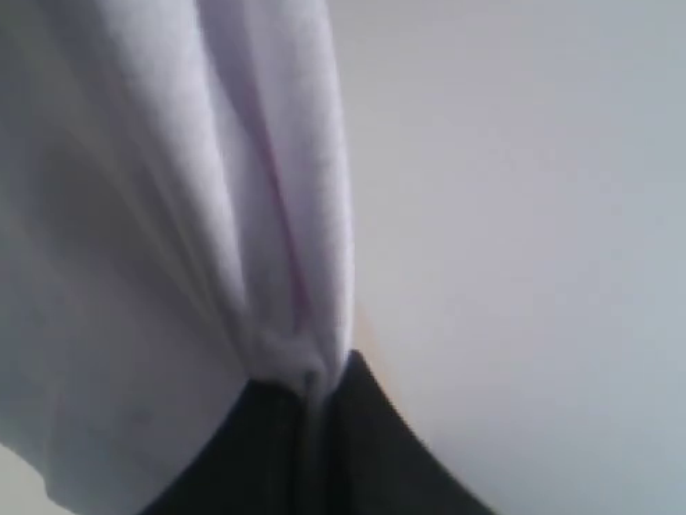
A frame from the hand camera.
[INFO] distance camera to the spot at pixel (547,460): 82.2 cm
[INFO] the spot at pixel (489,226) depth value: 72.2 cm
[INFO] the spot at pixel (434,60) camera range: 66.8 cm
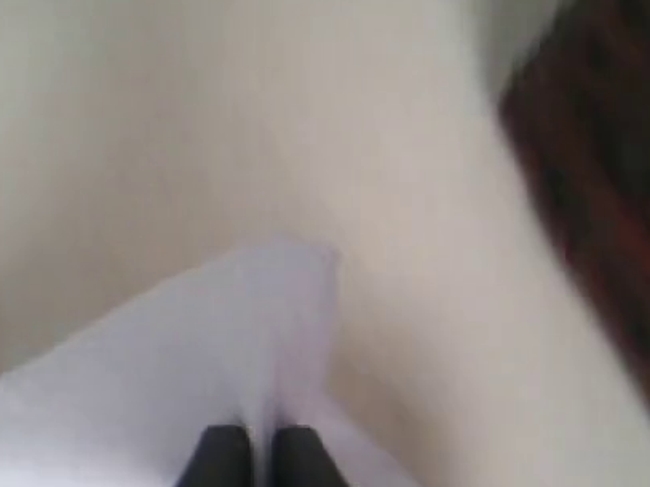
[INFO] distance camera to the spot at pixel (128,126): 23.3 cm
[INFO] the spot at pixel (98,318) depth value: 20.8 cm
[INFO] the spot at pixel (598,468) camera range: 23.0 cm
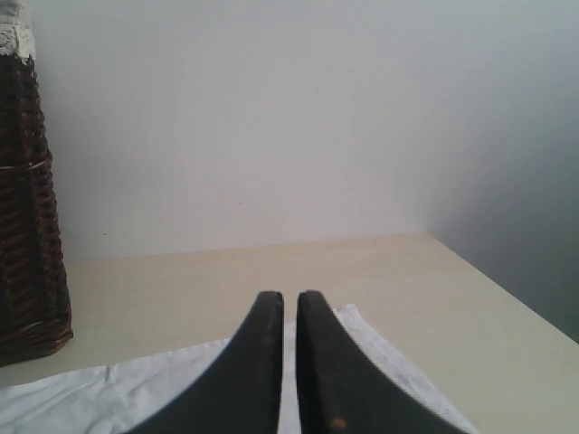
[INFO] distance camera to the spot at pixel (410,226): 82.0 cm
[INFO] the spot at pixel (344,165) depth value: 74.7 cm
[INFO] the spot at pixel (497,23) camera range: 70.2 cm
